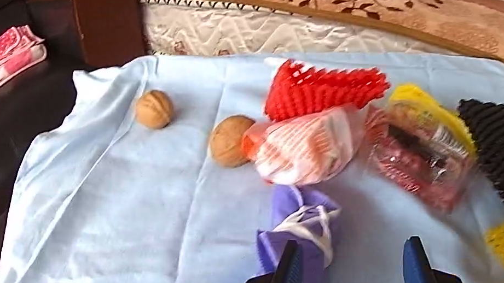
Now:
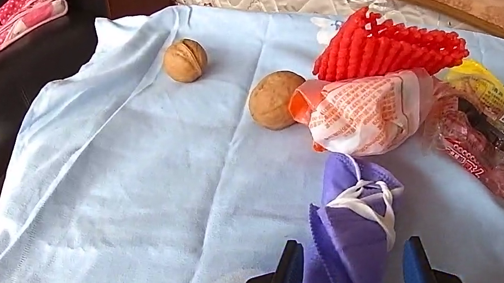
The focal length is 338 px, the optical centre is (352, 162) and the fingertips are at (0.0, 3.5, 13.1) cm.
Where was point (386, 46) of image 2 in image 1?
[310, 91]
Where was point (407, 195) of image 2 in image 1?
[346, 216]
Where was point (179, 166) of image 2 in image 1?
[155, 204]
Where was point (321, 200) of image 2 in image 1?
[270, 226]
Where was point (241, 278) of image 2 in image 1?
out of view
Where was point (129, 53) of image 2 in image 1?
[106, 105]
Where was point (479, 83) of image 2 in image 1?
[410, 108]
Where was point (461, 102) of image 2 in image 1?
[391, 129]
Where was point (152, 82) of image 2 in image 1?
[128, 131]
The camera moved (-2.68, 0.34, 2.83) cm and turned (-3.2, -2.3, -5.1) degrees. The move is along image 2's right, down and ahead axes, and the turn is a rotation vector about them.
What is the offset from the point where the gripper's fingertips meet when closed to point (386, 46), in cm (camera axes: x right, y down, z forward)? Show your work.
In image 1: (310, 91)
Lens distortion: small
Corrected for the turn = (310, 91) rotated by (3.2, 2.3, 5.1) degrees = (331, 68)
Shift in x = 331 - 386 = -55 px
Pixels from centre = 331 - 352 = -21 px
Depth = (focal length * move right - pixels from centre * move ahead) / shift = (338 * (-2.68) - (-21) * 2.83) / (-55) = (-905.84 - (-59.43)) / (-55) = -846.41 / (-55) = 15.4 cm
Right of the camera: about 1.6 cm
Down from the camera: about -5.5 cm
Offset = (right, down, depth) - fingertips = (1.6, -5.5, 15.4) - (0.0, 3.5, 13.1) = (1.6, -9.0, 2.3) cm
Between the fingers? no
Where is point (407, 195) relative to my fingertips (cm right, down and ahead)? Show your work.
In image 1: (346, 216)
Lens distortion: small
Corrected for the turn = (346, 216) rotated by (3.2, 2.3, 5.1) degrees = (356, 197)
Shift in x = 356 - 407 = -51 px
Pixels from centre = 356 - 352 = 4 px
Depth = (focal length * move right - pixels from centre * move ahead) / shift = (338 * (-2.68) - 4 * 2.83) / (-51) = (-905.84 - 11.32) / (-51) = -917.16 / (-51) = 18.0 cm
Right of the camera = (x - centre x) * depth / focal length = (407 - 352) * 18.0 / 338 = 2.9 cm
Down from the camera = (y - centre y) * depth / focal length = (195 - 162) * 18.0 / 338 = 1.8 cm
Offset = (right, down, depth) - fingertips = (2.9, 1.8, 18.0) - (0.0, 3.5, 13.1) = (2.9, -1.7, 4.9) cm
Between the fingers? no
